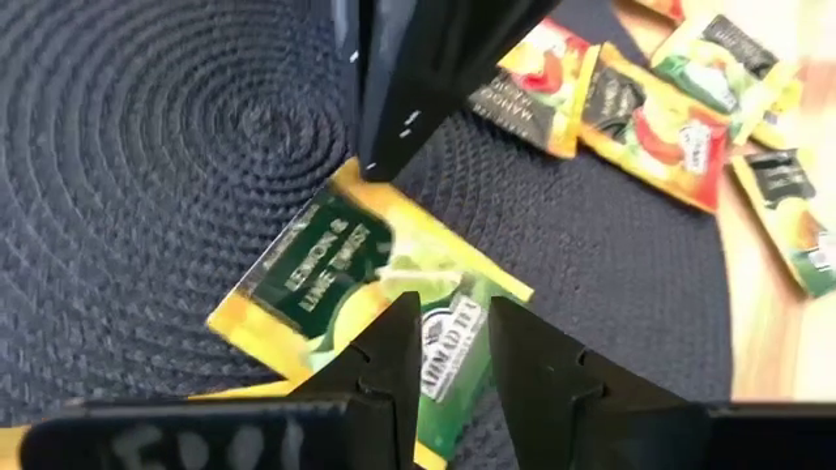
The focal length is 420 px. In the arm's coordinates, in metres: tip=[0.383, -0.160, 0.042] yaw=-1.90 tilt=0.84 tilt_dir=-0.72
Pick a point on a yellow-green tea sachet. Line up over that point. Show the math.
Yellow-green tea sachet: at (353, 274)
Where the gripper would land: (416, 333)
Error right in the picture ≈ -0.022 m
Error up in the picture ≈ 0.016 m
Picture right, in the arm's axes = (cos(yaw), sin(yaw)) = (cos(-1.90), sin(-1.90)) = (-0.323, -0.946)
Picture up, in the arm's axes = (-sin(yaw), cos(yaw)) = (0.946, -0.323)
Move = error right × picture right + error up × picture up = -0.022 × (-0.323, -0.946) + 0.016 × (0.946, -0.323) = (0.022, 0.016) m
Target = tip + move = (0.383, -0.160) + (0.022, 0.016) = (0.405, -0.144) m
Length of the move = √(0.022² + 0.016²) = 0.027 m
Already lined up (within 0.02 m)? 0.027 ≥ 0.02, so no
